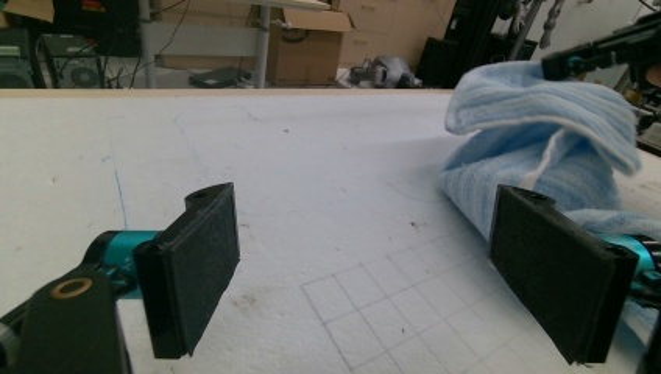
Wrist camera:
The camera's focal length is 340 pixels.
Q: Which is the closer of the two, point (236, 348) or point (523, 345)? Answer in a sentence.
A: Between point (236, 348) and point (523, 345), the one that comes first in depth is point (236, 348).
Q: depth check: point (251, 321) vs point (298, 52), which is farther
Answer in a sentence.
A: Between point (298, 52) and point (251, 321), the one that lies farther from the camera is point (298, 52).
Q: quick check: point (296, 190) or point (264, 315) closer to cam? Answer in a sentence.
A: Of point (296, 190) and point (264, 315), nearest the camera position is point (264, 315).
